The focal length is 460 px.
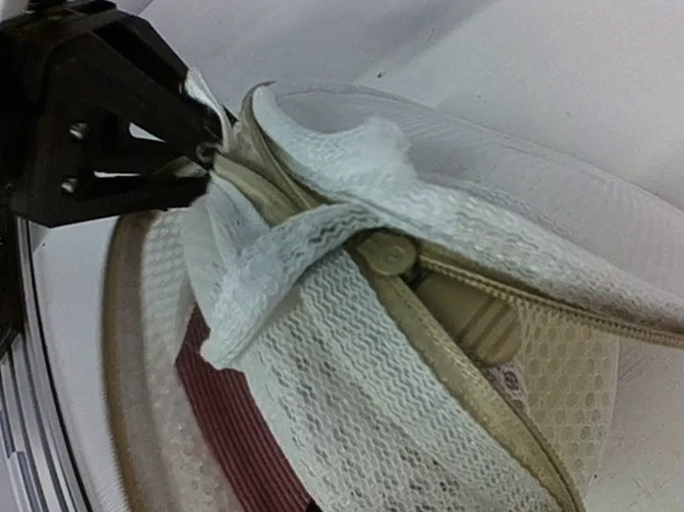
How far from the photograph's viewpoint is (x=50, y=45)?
10.8cm

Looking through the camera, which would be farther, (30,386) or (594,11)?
(30,386)

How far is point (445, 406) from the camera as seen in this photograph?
0.200 feet

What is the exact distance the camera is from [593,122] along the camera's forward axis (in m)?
0.191

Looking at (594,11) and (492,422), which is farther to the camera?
(594,11)

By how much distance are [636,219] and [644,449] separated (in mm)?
90

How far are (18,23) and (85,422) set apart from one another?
26.8 cm

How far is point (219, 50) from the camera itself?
1.109ft

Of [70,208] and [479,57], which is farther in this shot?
[479,57]

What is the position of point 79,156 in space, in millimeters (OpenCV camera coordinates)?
(-89, -34, 137)

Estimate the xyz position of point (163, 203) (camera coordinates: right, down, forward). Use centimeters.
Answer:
(-6.3, -1.9, 15.4)

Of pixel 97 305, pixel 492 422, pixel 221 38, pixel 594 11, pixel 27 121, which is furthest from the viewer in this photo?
pixel 221 38

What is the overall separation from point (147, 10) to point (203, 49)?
0.176m

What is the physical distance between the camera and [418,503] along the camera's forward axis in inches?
2.36

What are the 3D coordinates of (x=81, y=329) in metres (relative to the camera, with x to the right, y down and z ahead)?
(-0.199, 0.055, 0.312)

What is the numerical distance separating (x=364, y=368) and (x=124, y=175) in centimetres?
13.1

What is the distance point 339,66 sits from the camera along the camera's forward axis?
0.272 metres

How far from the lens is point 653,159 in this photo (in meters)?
0.173

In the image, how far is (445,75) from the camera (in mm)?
235

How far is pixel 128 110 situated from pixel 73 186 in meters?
0.035

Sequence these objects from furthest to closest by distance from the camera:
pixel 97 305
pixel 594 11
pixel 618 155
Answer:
pixel 97 305 → pixel 594 11 → pixel 618 155

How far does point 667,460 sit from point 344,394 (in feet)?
0.513

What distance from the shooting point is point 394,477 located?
0.200 feet
